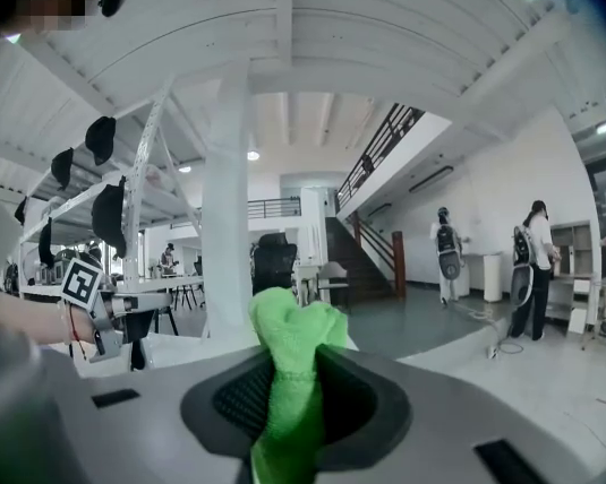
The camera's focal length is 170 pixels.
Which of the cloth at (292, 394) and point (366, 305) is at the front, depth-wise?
the cloth at (292, 394)
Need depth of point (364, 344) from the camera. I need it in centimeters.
roughly 138.5 centimeters
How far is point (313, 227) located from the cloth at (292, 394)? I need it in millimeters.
roughly 3244 millimeters
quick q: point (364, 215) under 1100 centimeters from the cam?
yes
